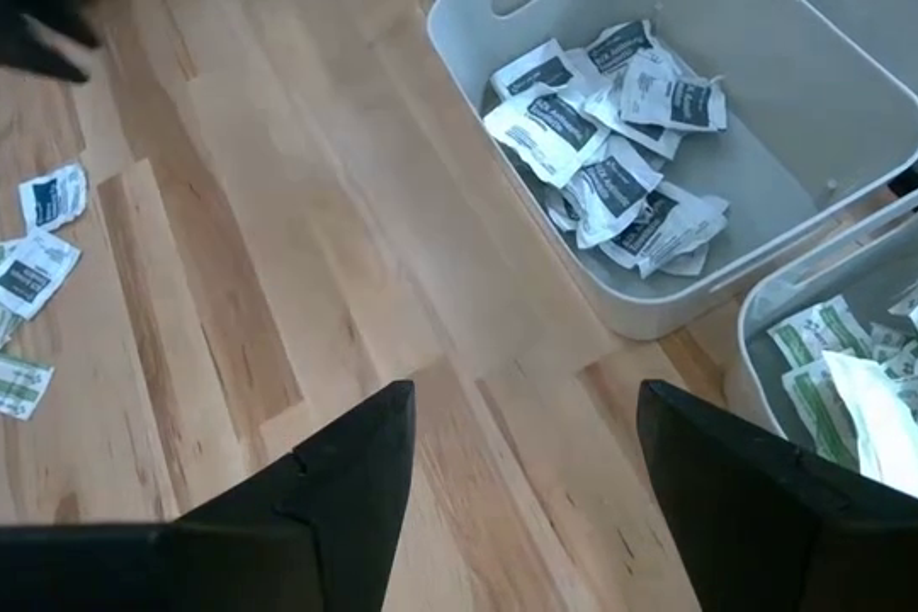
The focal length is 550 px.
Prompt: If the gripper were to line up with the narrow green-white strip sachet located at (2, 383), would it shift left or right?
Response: Left.

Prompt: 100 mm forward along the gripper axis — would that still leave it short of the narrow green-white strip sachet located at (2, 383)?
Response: Yep.

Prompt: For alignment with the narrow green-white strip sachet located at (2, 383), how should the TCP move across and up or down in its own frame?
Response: Left: 320 mm and down: 115 mm.

